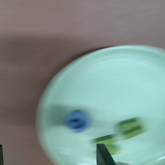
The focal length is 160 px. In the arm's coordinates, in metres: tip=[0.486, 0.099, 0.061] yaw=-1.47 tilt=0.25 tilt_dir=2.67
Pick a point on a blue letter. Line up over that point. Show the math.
Blue letter: pixel (78, 120)
Going straight down, the gripper lands at: (57, 119)
Gap right in the picture: about 0.029 m
Gap up in the picture: about -0.002 m
Picture right, in the arm's axes = (cos(yaw), sin(yaw)) = (cos(-1.47), sin(-1.47)) = (0.101, -0.995)
Picture up, in the arm's axes = (-sin(yaw), cos(yaw)) = (0.995, 0.101)
Move = gap right * picture right + gap up * picture up = 0.029 * (0.101, -0.995) + (-0.002) * (0.995, 0.101) = (0.001, -0.029) m
New position = tip + move = (0.486, 0.099) + (0.001, -0.029) = (0.487, 0.070) m
Distance to move = sqrt(0.001^2 + (-0.029)^2) = 0.029 m
Lined up before moving (within 0.02 m)? 0.029 >= 0.02, so no
